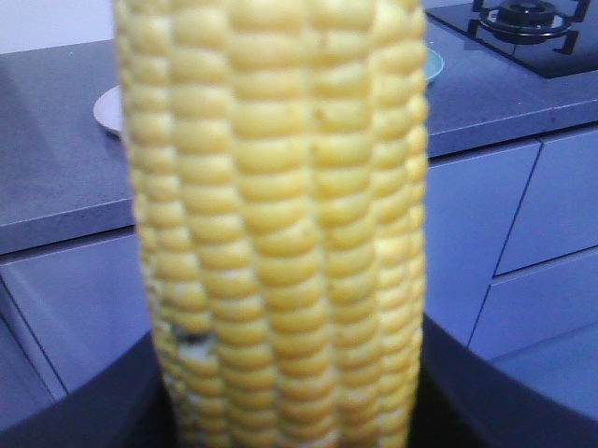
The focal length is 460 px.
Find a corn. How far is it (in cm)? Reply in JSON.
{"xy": [275, 135], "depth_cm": 6.5}
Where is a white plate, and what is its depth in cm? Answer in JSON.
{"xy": [106, 107], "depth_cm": 72.4}
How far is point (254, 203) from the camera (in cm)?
6.7
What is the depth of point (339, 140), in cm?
6.7
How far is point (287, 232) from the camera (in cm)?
6.8
